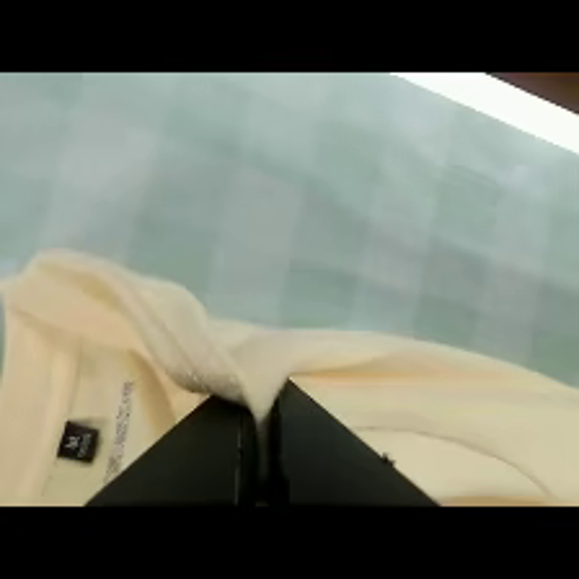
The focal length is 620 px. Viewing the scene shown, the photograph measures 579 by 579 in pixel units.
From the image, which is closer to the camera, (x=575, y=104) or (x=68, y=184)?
(x=68, y=184)

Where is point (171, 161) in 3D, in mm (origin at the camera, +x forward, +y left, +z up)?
(293, 46, 65)

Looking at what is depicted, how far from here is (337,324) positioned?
1.039ft

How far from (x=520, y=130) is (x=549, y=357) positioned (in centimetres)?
13.2

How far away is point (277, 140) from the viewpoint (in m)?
0.311

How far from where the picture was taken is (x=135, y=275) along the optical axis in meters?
0.284

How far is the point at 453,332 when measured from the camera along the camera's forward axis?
338 mm

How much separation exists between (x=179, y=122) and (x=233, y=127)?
27 millimetres

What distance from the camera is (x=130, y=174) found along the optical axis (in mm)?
287

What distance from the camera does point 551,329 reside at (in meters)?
0.358

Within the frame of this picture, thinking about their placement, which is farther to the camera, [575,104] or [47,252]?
[575,104]

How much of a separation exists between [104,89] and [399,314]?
0.601 feet

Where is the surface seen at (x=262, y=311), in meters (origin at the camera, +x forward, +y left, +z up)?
(0.304, 0.004, -0.006)

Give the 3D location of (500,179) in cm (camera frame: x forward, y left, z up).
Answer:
(35.1, -13.0, 6.8)

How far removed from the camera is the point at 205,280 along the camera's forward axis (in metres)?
0.296

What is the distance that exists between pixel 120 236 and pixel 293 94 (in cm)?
11.5

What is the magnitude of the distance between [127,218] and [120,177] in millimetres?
19

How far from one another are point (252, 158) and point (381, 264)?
0.087 meters

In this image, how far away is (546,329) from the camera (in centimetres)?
35.7

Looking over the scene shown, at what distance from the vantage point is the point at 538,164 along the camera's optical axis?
35.9cm
